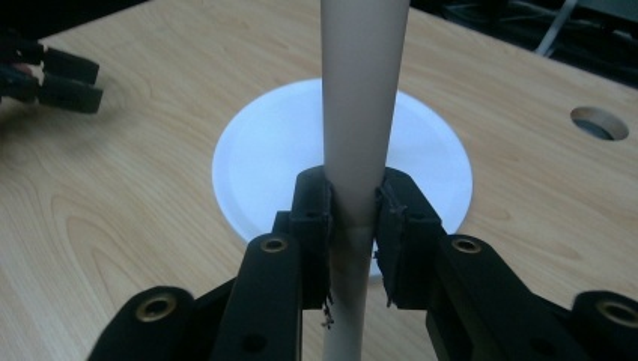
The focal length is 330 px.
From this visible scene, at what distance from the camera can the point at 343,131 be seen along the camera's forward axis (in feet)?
0.262

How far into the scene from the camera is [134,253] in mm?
225

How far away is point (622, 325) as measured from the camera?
0.053m

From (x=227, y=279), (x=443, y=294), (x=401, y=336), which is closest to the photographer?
(x=443, y=294)

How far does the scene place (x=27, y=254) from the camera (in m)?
0.223

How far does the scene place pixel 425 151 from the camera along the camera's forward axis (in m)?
0.272

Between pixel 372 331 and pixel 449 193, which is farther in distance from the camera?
pixel 449 193

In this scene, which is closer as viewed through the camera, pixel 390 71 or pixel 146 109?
pixel 390 71

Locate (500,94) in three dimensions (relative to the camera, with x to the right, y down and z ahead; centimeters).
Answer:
(19.2, -9.2, 34.2)

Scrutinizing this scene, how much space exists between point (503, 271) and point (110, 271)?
23.6cm

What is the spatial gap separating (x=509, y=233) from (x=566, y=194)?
70mm

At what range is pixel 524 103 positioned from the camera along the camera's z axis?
333mm

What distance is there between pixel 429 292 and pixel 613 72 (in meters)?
1.882

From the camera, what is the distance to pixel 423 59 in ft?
1.249

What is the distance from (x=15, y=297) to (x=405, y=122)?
0.311 m

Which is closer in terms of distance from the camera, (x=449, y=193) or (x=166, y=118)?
(x=449, y=193)

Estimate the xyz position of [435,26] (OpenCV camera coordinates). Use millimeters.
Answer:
(156, -205, 429)

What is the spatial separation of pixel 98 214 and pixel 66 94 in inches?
4.07

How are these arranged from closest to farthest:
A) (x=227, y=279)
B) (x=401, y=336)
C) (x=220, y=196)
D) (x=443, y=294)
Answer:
(x=443, y=294)
(x=401, y=336)
(x=227, y=279)
(x=220, y=196)

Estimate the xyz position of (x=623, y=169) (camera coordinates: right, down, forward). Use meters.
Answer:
(0.263, -0.010, 0.279)

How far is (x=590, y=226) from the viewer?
0.243 meters

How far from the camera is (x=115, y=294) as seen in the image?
0.680 feet

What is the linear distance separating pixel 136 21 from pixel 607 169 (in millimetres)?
548
